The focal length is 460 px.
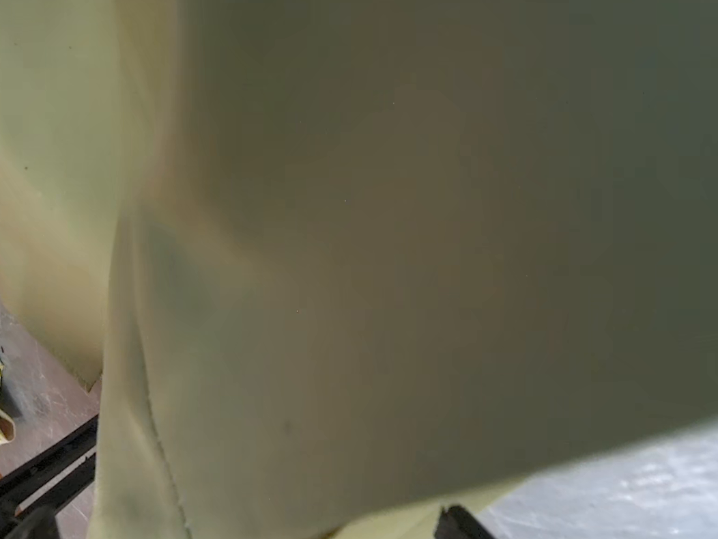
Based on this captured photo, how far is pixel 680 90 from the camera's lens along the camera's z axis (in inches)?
3.54

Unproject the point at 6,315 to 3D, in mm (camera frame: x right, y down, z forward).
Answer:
(-255, 31, 285)

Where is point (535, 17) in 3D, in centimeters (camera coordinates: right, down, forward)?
(3.0, -4.3, 9.4)

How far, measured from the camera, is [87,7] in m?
0.14

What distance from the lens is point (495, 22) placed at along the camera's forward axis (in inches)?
3.80

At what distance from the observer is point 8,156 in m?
0.15

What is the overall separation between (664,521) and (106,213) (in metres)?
0.19

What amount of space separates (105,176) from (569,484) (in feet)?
0.56

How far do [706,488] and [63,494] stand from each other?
0.24 meters

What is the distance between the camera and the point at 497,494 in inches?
5.26

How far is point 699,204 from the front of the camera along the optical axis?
3.71 inches

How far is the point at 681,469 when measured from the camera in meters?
0.11

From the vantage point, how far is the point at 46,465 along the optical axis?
16.2 cm

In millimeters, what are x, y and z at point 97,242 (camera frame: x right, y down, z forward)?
(-111, -11, 175)

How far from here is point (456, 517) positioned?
0.312ft

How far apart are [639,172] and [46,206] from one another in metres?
0.19

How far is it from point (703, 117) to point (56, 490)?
0.26 m
